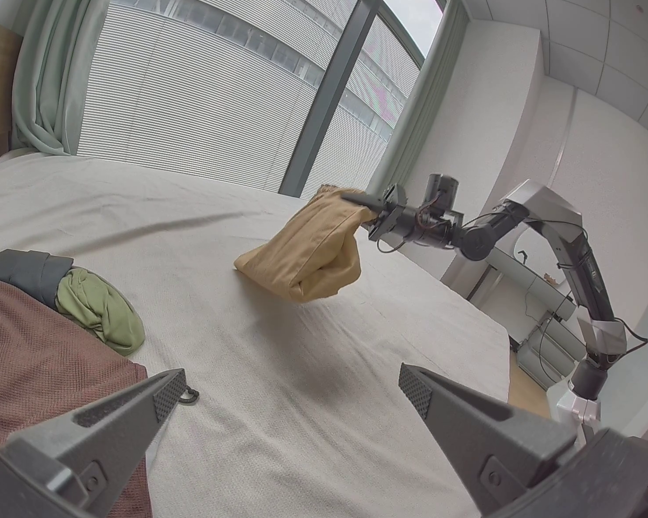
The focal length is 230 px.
how far away is the surface at (397, 287) from the camera in this shot
[centimeters]

Around 79.2 centimeters

checking depth order, the surface at (301, 82) or the surface at (171, 126) nearer the camera?

The surface at (171, 126)

The surface at (223, 275) and the surface at (343, 129): which is further from the camera?

The surface at (343, 129)

nearer the camera? the surface at (352, 200) or the surface at (309, 119)

The surface at (352, 200)

What's the 3D distance the surface at (309, 119) to the surface at (223, 275), in centimeters?

Around 136.9 centimeters

Tell me the distance between the surface at (352, 200) and the surface at (301, 82). [centimeters]

Around 132.4 centimeters

